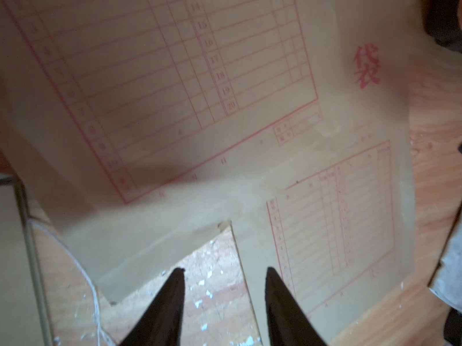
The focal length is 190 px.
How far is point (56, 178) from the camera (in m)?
0.109
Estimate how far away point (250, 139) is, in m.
0.150
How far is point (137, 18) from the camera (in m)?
0.112
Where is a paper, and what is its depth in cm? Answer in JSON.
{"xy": [165, 111], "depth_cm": 12.4}
